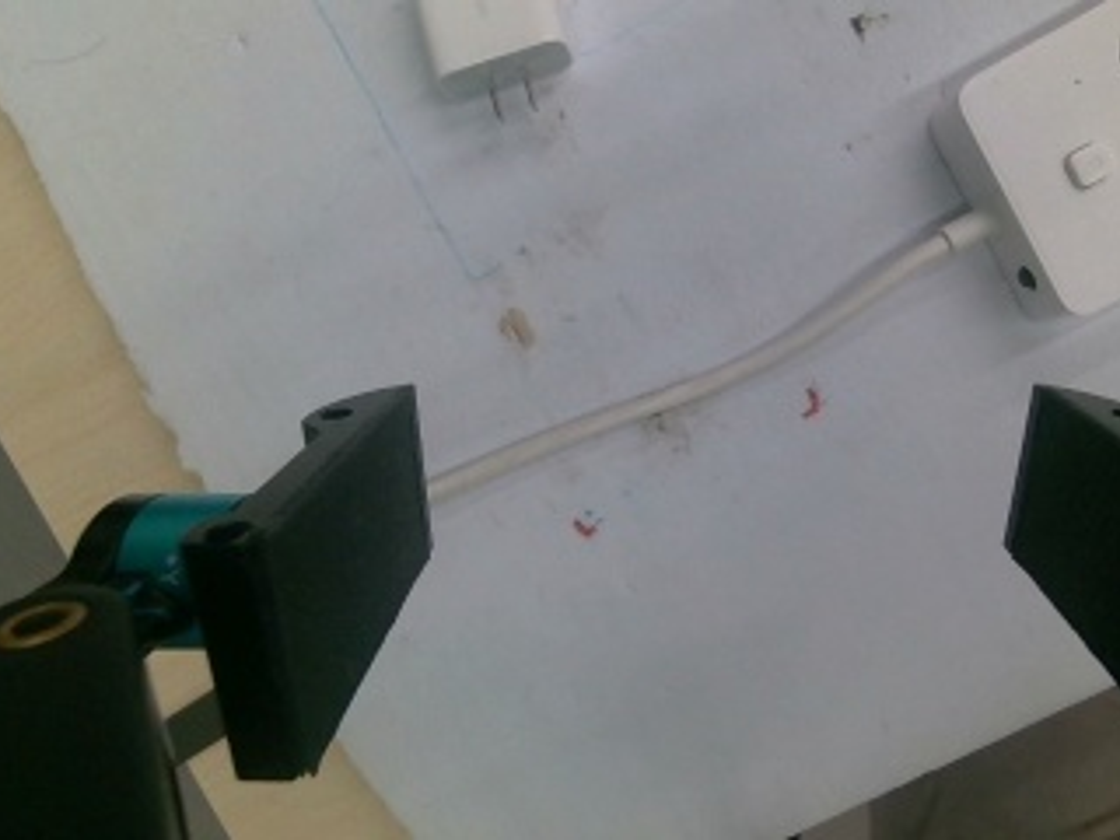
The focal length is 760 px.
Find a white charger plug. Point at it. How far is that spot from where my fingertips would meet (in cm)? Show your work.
Where the fingertips would meet: pixel (716, 470), depth: about 11.4 cm
White charger plug: pixel (498, 43), depth: about 25.0 cm
Ahead = object depth - fingertip depth = 25.0 - 11.4 = 13.6 cm
Right of the fingertips: about -6.0 cm
Down from the fingertips: about -13.2 cm
Straight-line distance = sqrt(ahead^2 + right^2 + down^2) = sqrt(13.6^2 + (-6.0)^2 + (-13.2)^2) = 19.9 cm
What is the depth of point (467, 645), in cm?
29.4
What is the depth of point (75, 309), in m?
0.296
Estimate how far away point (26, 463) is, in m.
0.303
